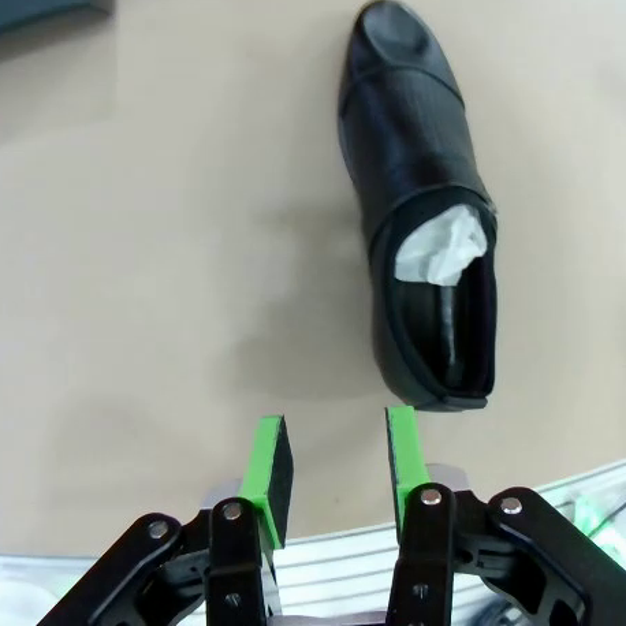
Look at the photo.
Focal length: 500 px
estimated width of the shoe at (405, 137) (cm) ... 7.0
